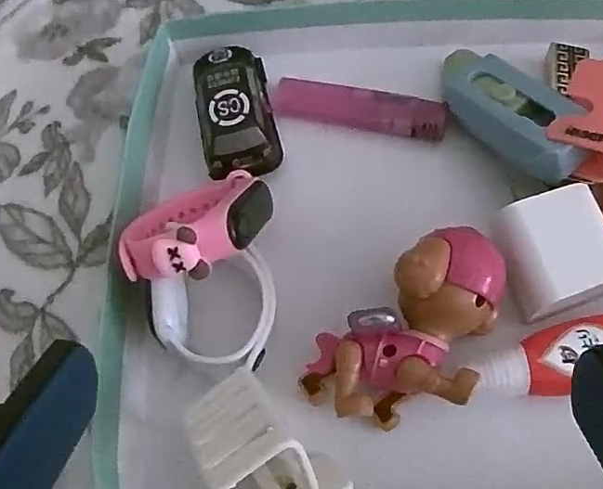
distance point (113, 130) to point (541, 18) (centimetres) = 23
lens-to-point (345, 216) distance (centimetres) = 24
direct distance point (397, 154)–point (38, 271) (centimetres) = 17
